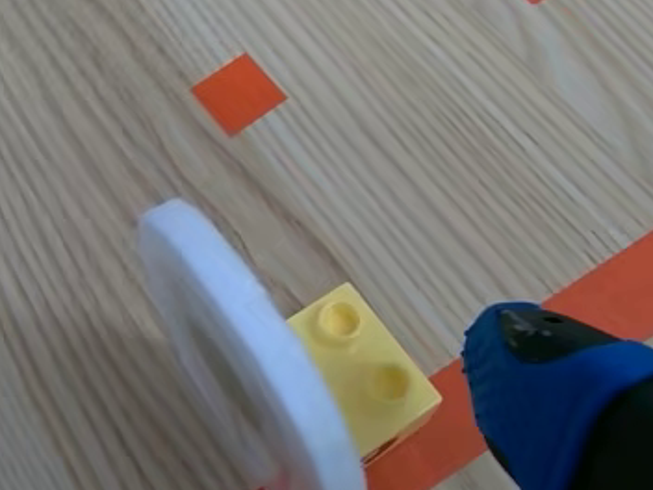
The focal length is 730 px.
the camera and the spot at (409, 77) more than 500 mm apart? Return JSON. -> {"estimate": false}
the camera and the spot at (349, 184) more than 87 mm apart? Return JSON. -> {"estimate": true}
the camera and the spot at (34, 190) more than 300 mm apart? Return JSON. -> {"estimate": false}
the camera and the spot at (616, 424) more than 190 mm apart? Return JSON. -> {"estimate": false}
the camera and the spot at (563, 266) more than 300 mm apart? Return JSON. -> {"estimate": false}
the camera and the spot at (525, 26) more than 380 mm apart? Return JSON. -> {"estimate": false}
